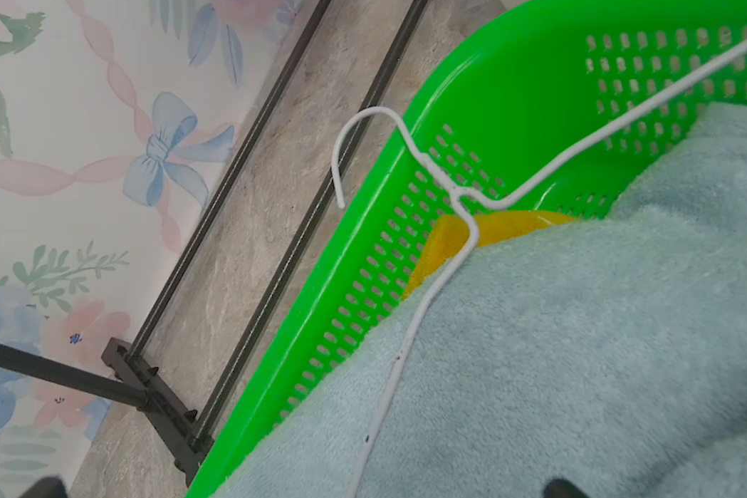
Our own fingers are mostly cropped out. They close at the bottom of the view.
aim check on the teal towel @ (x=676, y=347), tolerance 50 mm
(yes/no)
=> No
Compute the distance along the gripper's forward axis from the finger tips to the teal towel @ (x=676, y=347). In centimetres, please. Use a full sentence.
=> Moving straight along its axis, the tool tip reaches the level of the teal towel @ (x=676, y=347) after 5.1 cm.
